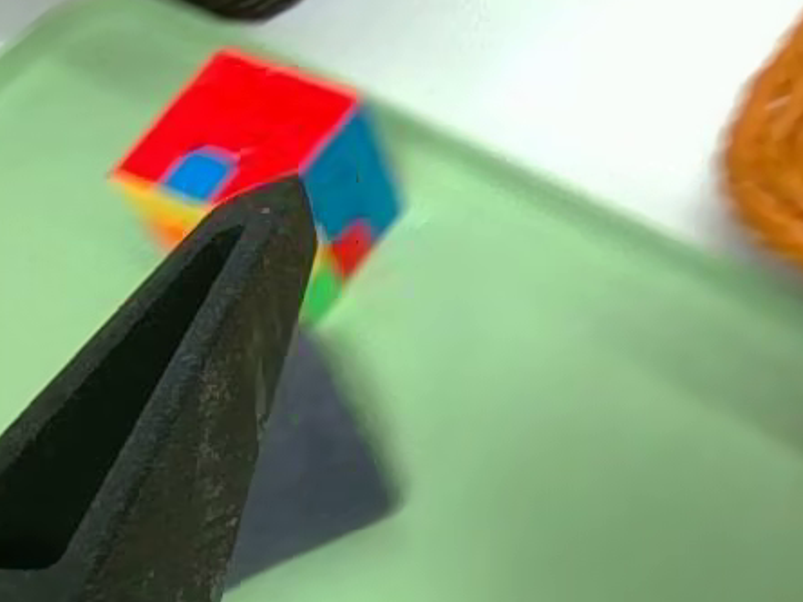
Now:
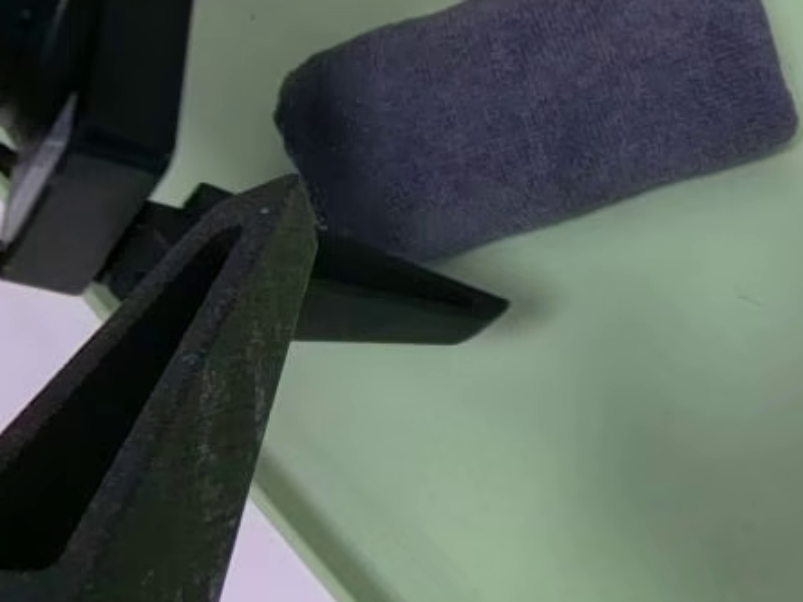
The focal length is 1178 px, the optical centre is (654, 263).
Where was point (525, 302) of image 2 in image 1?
out of view
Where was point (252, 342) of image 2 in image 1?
on the gripper
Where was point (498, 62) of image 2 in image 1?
hidden
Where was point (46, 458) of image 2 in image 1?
on the gripper
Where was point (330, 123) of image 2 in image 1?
out of view
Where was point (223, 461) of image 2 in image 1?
on the gripper
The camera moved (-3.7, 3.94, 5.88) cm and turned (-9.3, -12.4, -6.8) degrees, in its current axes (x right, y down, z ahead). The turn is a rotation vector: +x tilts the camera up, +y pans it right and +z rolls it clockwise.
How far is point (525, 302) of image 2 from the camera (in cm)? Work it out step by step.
Match in image 1: out of view, so can't triangulate
Estimated depth ≈ 28.9 cm
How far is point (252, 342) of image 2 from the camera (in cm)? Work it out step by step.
Match in image 1: it moves with the camera, so can't triangulate
Estimated depth ≈ 10.2 cm
